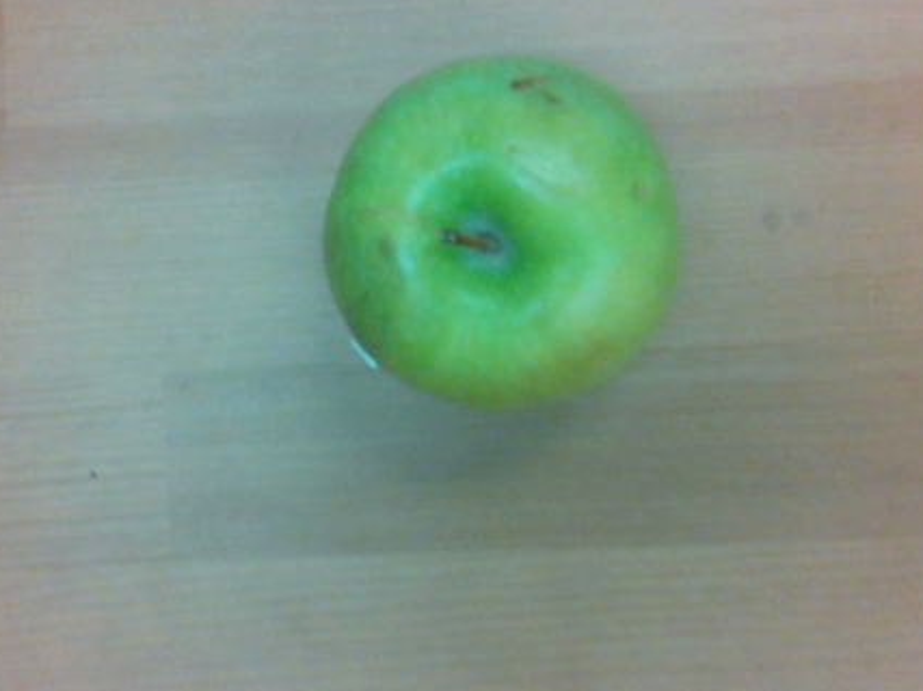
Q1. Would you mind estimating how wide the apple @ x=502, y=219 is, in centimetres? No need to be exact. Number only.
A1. 7

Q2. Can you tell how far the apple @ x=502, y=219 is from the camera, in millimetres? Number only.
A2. 244

